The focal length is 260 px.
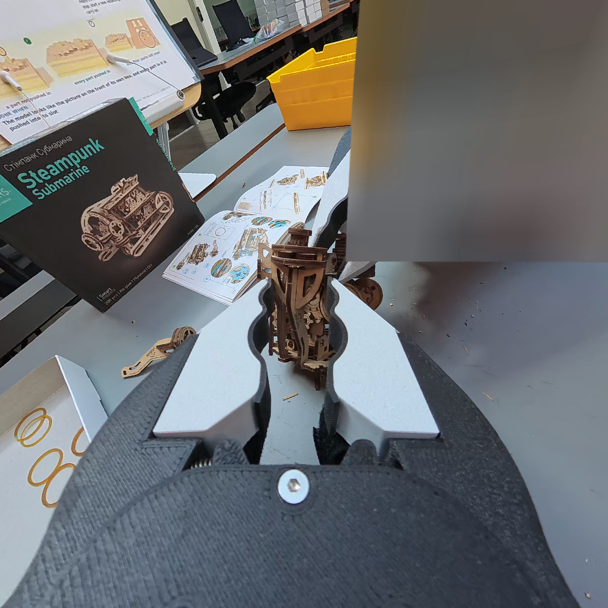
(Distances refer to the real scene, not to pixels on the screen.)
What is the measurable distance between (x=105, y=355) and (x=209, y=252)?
16.9cm

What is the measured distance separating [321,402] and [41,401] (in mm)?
287

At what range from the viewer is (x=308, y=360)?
16.5cm

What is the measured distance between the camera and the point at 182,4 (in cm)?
379.4

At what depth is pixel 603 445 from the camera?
148 millimetres

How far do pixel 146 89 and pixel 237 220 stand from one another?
250mm

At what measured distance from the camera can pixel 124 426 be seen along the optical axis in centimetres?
6.4

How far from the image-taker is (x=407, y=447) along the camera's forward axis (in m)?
0.061

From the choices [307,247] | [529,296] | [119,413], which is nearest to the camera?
[119,413]

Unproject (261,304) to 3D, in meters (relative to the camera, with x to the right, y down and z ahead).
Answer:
(-0.018, 0.000, 0.110)

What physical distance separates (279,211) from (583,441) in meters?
0.369

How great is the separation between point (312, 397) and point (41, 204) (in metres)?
0.323

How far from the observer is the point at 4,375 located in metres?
0.305

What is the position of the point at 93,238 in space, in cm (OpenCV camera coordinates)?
(-24.5, -7.6, 30.2)

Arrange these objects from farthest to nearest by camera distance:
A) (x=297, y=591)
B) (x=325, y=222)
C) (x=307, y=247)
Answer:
(x=325, y=222) > (x=307, y=247) > (x=297, y=591)

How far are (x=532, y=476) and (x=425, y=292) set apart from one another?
0.143 metres

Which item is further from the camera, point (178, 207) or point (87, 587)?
point (178, 207)

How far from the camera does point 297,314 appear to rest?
150 millimetres

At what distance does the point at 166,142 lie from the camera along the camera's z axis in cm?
48.1

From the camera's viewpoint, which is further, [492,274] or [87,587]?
[492,274]

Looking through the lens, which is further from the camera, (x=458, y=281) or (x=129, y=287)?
(x=129, y=287)

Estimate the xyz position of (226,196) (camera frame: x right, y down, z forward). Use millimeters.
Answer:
(-138, -192, 466)

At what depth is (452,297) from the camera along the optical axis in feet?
0.759
